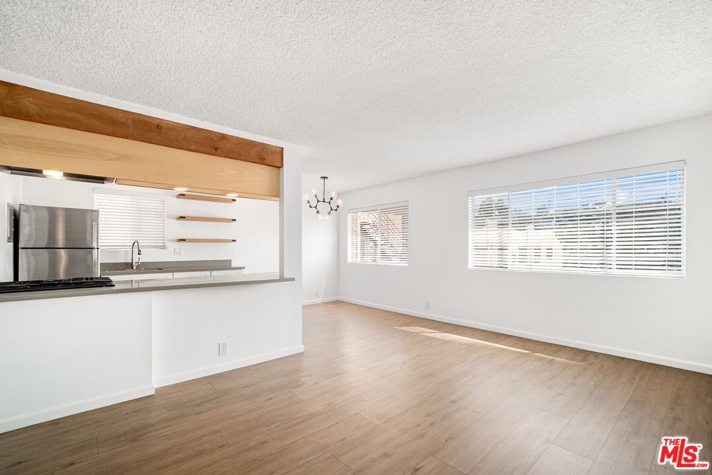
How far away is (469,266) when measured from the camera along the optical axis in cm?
536

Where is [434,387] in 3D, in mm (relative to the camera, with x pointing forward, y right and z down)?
(3041, 743, 1426)

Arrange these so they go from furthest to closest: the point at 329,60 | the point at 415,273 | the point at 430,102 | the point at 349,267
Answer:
the point at 349,267 > the point at 415,273 > the point at 430,102 > the point at 329,60

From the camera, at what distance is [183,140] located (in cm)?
330

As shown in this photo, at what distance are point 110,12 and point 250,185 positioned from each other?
6.98 ft

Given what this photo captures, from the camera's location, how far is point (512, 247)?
4879 millimetres

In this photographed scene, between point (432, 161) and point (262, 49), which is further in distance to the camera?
point (432, 161)

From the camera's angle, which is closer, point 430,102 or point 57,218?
point 430,102

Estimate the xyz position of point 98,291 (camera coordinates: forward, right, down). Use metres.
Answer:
(2.64, -2.12, 0.44)

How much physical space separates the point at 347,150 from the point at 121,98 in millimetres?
2526

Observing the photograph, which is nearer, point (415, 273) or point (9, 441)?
point (9, 441)

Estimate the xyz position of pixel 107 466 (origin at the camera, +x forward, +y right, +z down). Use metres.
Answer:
(1.94, -1.50, 1.38)

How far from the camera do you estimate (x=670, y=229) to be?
3555 mm

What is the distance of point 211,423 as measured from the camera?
242 cm

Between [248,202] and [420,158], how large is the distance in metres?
3.29

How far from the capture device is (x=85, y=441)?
2.20 meters

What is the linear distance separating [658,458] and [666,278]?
2.35 m

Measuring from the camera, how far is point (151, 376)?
9.55ft

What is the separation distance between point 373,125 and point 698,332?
4.07 metres

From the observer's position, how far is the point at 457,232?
5523mm

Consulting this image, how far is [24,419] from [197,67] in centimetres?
291

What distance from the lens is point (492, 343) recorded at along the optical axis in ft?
14.5

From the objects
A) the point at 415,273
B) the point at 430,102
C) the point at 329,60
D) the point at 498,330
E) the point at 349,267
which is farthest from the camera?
the point at 349,267
